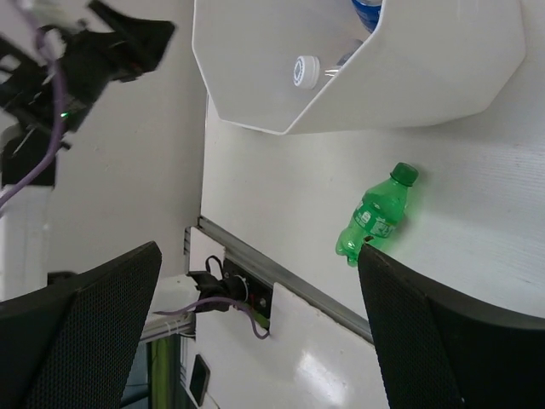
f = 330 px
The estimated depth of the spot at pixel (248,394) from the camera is eight hundred twenty-nine millimetres.
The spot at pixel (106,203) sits eight hundred fifty-four millimetres from the camera.
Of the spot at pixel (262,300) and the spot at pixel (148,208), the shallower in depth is the spot at pixel (262,300).
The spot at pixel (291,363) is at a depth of six hundred eighty millimetres.
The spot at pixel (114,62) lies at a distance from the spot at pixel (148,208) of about five hundred fifty millimetres.
